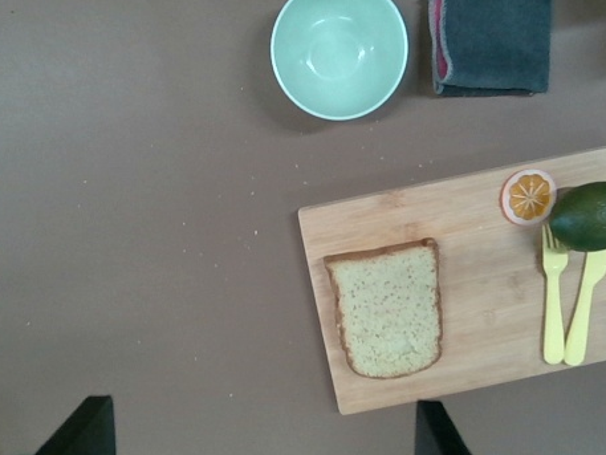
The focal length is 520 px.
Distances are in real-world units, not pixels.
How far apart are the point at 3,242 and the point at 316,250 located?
323 mm

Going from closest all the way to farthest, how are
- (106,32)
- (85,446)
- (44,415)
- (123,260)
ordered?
(85,446), (106,32), (123,260), (44,415)

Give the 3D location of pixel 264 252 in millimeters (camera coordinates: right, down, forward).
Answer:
(-40, 26, 538)

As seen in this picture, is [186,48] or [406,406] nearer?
[186,48]

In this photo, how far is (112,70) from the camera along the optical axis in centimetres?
49.1

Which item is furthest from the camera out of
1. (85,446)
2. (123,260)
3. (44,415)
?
(44,415)

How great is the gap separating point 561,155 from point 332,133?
235 mm

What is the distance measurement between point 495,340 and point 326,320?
0.611ft

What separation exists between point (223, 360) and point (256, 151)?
231 millimetres

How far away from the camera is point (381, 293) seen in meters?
0.520

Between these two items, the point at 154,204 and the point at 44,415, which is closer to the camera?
the point at 154,204

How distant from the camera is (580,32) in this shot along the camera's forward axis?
1.630 feet

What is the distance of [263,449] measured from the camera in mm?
591

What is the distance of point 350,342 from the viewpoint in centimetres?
53.4

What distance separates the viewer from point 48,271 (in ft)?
1.752

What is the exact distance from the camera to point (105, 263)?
1.752 ft

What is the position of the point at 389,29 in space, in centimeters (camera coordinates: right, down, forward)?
(7.6, -17.4, 45.0)

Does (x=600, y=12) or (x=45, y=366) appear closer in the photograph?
(x=600, y=12)

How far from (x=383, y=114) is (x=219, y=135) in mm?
165

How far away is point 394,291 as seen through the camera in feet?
1.706

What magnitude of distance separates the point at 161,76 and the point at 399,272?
30.3cm

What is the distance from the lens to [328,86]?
487 mm

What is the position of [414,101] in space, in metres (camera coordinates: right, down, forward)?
(0.110, -0.125, 0.507)
